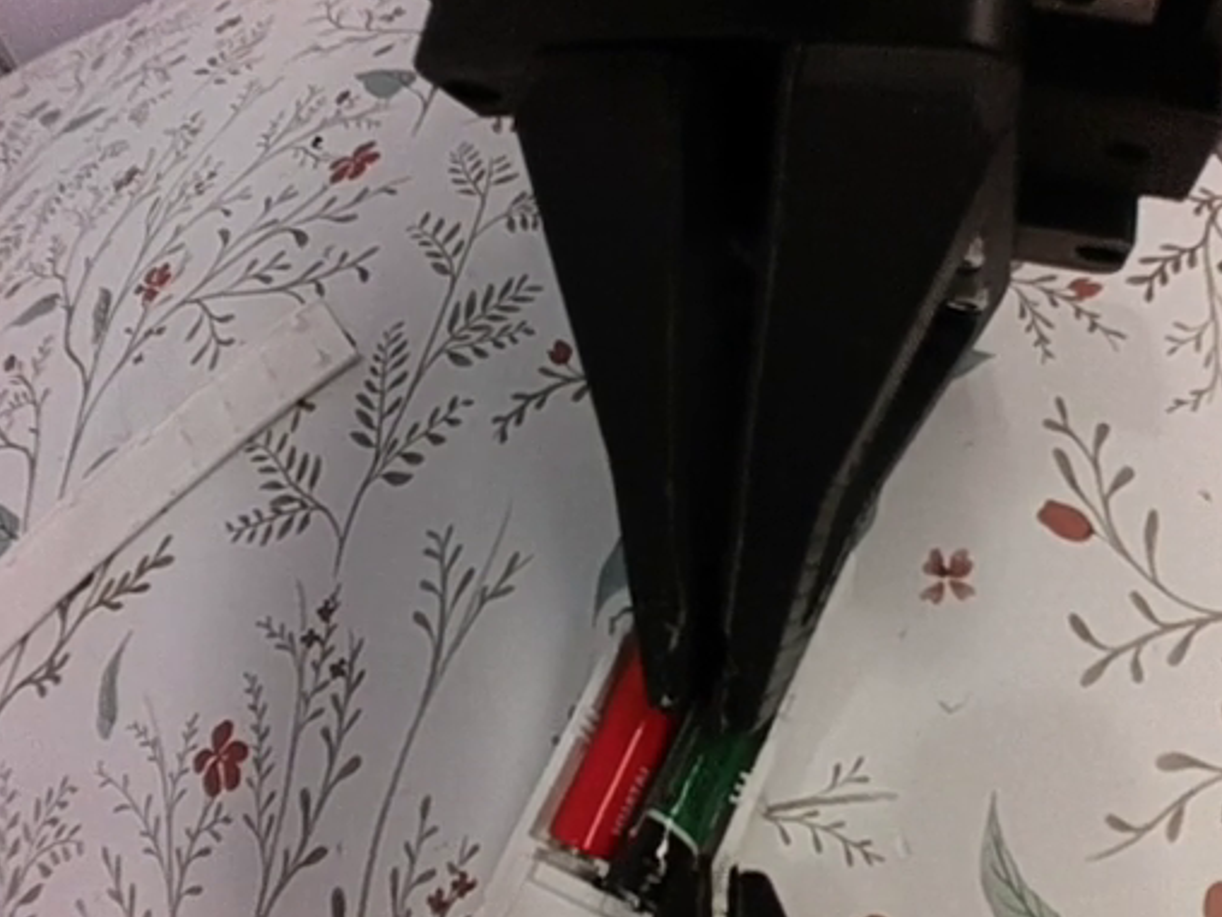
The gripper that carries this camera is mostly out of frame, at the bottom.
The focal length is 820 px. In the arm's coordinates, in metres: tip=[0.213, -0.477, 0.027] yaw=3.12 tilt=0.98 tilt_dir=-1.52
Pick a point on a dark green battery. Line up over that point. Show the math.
Dark green battery: pixel (684, 821)
Going straight down, the gripper lands at: (737, 906)
Gap right in the picture ≈ -0.004 m
Gap up in the picture ≈ 0.011 m
Picture right, in the arm's axes = (cos(yaw), sin(yaw)) = (cos(3.12), sin(3.12)) = (-1.000, 0.022)
Picture up, in the arm's axes = (-sin(yaw), cos(yaw)) = (-0.022, -1.000)
Move = gap right × picture right + gap up × picture up = -0.004 × (-1.000, 0.022) + 0.011 × (-0.022, -1.000) = (0.004, -0.011) m
Target = tip + move = (0.213, -0.477) + (0.004, -0.011) = (0.217, -0.488) m
Distance to move = √(0.004² + (-0.011)²) = 0.012 m
Lined up before the move (within 0.02 m)? 0.012 < 0.02, so yes
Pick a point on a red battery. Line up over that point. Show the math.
Red battery: pixel (631, 740)
Going straight down, the gripper lands at: (737, 906)
Gap right in the picture ≈ -0.012 m
Gap up in the picture ≈ 0.023 m
Picture right, in the arm's axes = (cos(yaw), sin(yaw)) = (cos(3.12), sin(3.12)) = (-1.000, 0.022)
Picture up, in the arm's axes = (-sin(yaw), cos(yaw)) = (-0.022, -1.000)
Move = gap right × picture right + gap up × picture up = -0.012 × (-1.000, 0.022) + 0.023 × (-0.022, -1.000) = (0.011, -0.023) m
Target = tip + move = (0.213, -0.477) + (0.011, -0.023) = (0.224, -0.500) m
Distance to move = √(0.011² + (-0.023)²) = 0.025 m
Lined up before the move (within 0.02 m)? 0.025 ≥ 0.02, so no
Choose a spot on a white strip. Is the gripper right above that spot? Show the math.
White strip: pixel (304, 352)
Going straight down, the gripper lands at: (737, 906)
Gap right in the picture ≈ -0.105 m
Gap up in the picture ≈ 0.118 m
Picture right, in the arm's axes = (cos(yaw), sin(yaw)) = (cos(3.12), sin(3.12)) = (-1.000, 0.022)
Picture up, in the arm's axes = (-sin(yaw), cos(yaw)) = (-0.022, -1.000)
Move = gap right × picture right + gap up × picture up = -0.105 × (-1.000, 0.022) + 0.118 × (-0.022, -1.000) = (0.102, -0.120) m
Target = tip + move = (0.213, -0.477) + (0.102, -0.120) = (0.315, -0.597) m
Distance to move = √(0.102² + (-0.120)²) = 0.157 m
Lined up (within 0.02 m)? 0.157 ≥ 0.02, so no
